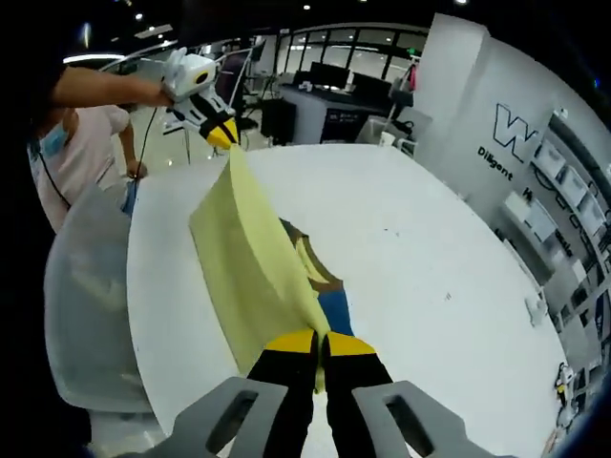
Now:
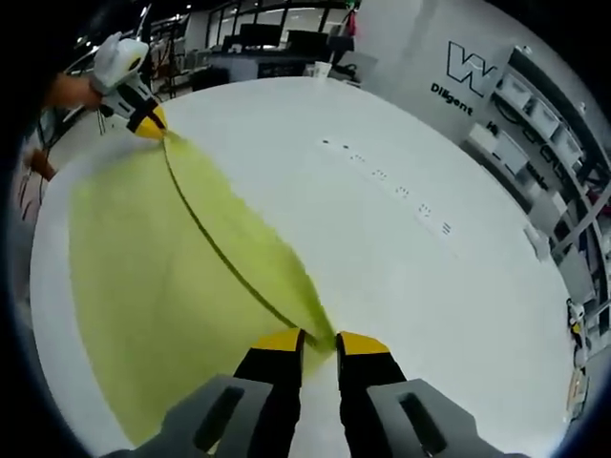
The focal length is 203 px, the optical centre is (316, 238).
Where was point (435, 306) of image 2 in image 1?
[426, 338]
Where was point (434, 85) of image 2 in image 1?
[481, 148]
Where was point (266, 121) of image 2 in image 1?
[348, 203]
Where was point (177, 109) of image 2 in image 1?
[276, 165]
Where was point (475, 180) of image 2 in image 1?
[488, 258]
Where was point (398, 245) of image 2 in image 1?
[414, 303]
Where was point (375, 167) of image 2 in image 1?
[412, 251]
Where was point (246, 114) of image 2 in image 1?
[334, 191]
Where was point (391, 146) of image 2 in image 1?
[427, 232]
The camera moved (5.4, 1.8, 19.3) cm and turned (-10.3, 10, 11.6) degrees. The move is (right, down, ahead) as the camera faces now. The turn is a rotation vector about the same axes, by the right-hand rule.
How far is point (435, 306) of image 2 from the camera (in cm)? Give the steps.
Match in image 1: (426, 338)
Lens distortion: too large to triangulate
Estimated depth ≈ 17.5 cm
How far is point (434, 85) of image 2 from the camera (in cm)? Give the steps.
Match in image 1: (481, 148)
Lens distortion: too large to triangulate
Estimated depth ≈ 143.7 cm
